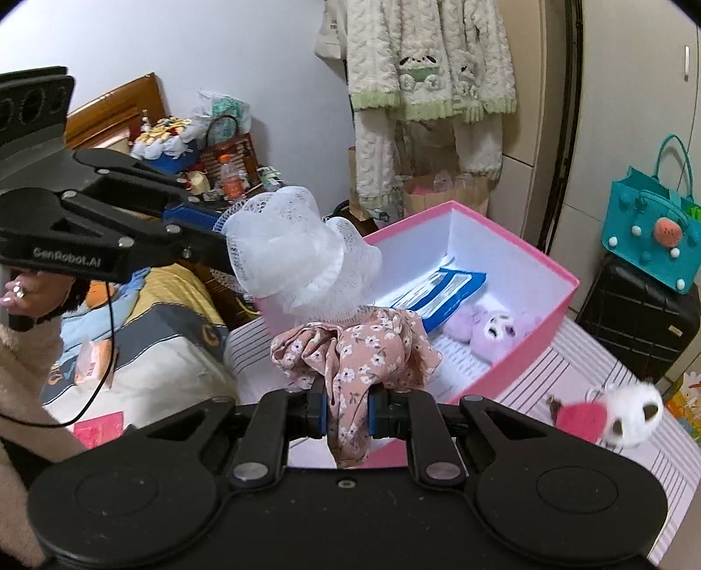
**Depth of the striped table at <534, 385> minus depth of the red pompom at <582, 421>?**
Roughly 0.079 m farther from the camera.

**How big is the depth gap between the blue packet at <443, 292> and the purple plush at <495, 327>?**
Just about 0.053 m.

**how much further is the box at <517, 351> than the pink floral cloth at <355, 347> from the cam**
That's about 0.128 m.

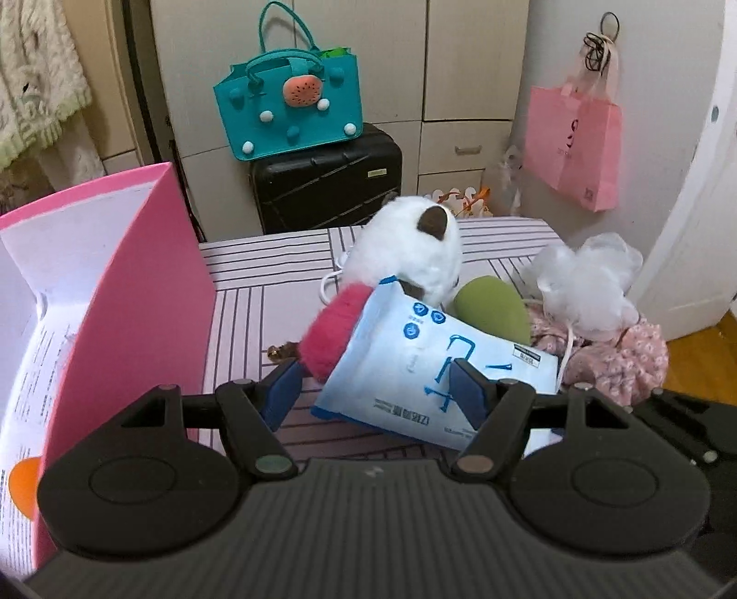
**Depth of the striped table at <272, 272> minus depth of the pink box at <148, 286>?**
Roughly 0.126 m farther from the camera.

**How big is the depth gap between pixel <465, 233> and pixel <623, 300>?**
Just about 0.132 m.

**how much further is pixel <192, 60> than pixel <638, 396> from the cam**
That's about 0.467 m.

